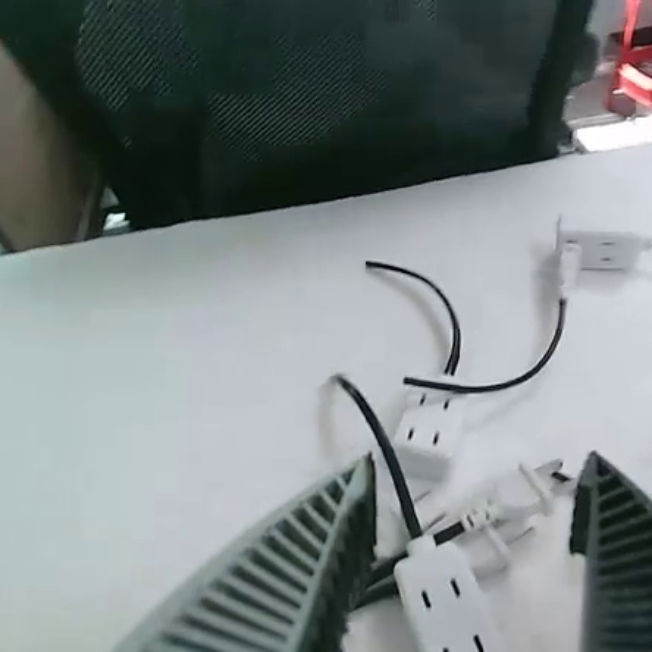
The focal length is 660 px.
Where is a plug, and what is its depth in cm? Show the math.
Pixel: (447, 608)
Opposite edges: (410, 623), (483, 595)
Size in the image = sqrt((483 - 410)**2 + (623 - 595)**2) = 78 px
True size ~ 3.0 cm
Distance from the camera = focal length * true size / size in the image = 660 * 3.0 / 78 = 25.4 cm
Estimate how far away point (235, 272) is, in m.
0.47
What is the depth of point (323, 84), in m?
0.47
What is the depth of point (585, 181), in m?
0.47
